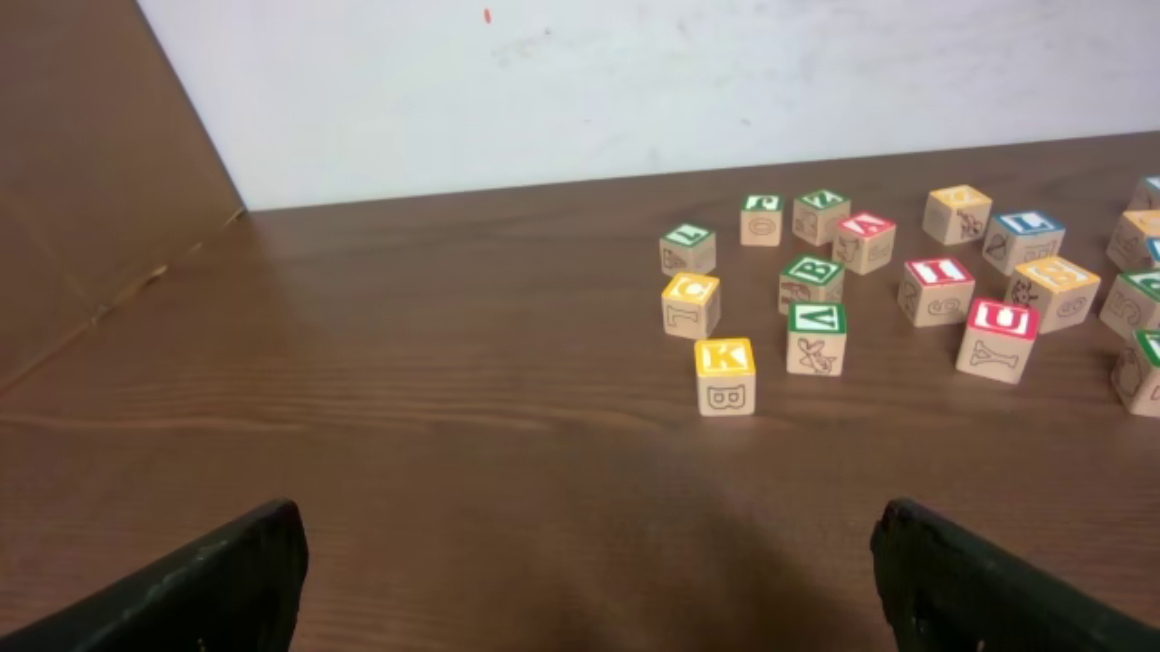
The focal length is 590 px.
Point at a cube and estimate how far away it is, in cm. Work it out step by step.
Pixel: (867, 239)
Endpoints: (855, 273), (872, 213)
Size in pixels = sqrt((872 - 855)**2 + (273 - 213)**2) = 62 px
Actual size ~ 4.3 cm
Depth = focal length * actual size / size in pixels = 590 * 4.3 / 62 = 40.9 cm
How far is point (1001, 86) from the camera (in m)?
0.514
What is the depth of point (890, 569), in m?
0.089
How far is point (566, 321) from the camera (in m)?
0.419
